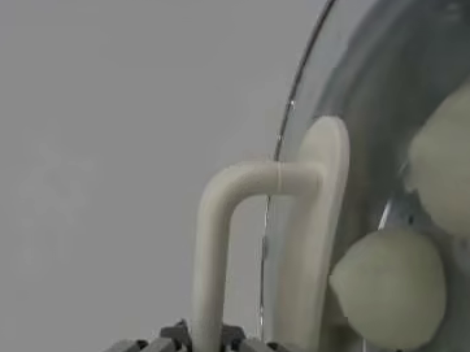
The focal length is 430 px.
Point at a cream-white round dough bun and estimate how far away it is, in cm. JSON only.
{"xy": [387, 273], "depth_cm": 24.4}
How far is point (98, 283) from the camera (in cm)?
54.0
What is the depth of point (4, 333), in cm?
54.3
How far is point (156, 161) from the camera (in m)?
0.50
